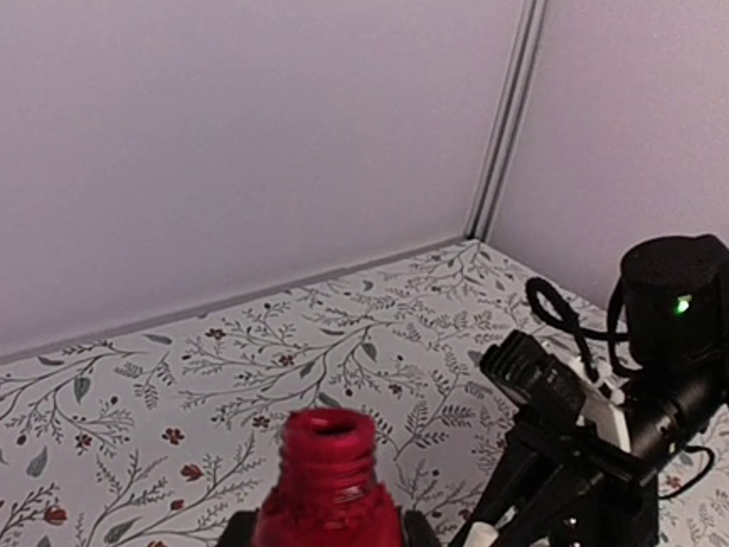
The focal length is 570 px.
The range from the camera to the spot at pixel 290,29 is 53 cm.
The range from the camera to the spot at pixel 401,197 is 78 cm.
The range from the camera to the spot at pixel 53,155 is 41 cm.
The range from the camera to the spot at pixel 691,502 is 45 cm.
The range from the camera to the spot at pixel 53,248 is 45 cm.
The range from the camera to the spot at pixel 234,271 is 63 cm.
In this image, the depth of the spot at pixel 49,546 is roughly 30 cm.
